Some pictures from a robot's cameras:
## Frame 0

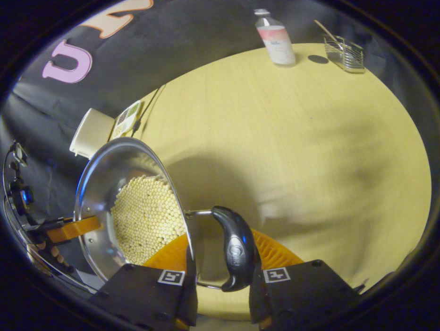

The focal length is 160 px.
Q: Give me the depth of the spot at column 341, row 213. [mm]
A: About 153 millimeters from the camera.
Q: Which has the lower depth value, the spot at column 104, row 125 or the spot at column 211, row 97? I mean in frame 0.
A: It's the spot at column 211, row 97.
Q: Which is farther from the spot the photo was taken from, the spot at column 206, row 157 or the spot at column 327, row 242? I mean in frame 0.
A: The spot at column 206, row 157, I'd say.
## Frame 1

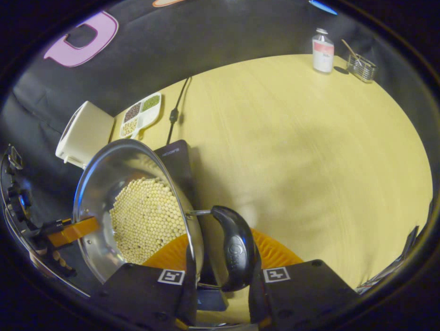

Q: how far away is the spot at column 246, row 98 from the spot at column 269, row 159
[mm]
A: I get 183 millimeters.
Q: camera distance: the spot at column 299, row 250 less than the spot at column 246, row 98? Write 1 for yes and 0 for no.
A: 1
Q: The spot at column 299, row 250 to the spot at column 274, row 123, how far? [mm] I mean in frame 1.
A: About 260 millimeters apart.
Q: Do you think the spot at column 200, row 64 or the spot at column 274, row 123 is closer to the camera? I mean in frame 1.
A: Should be the spot at column 274, row 123.
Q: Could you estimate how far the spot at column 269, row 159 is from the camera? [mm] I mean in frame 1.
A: Looks like 250 millimeters.
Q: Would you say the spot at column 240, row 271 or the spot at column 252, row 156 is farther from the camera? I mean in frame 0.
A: It would be the spot at column 252, row 156.
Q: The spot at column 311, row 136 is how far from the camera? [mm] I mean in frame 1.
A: The depth is 244 millimeters.
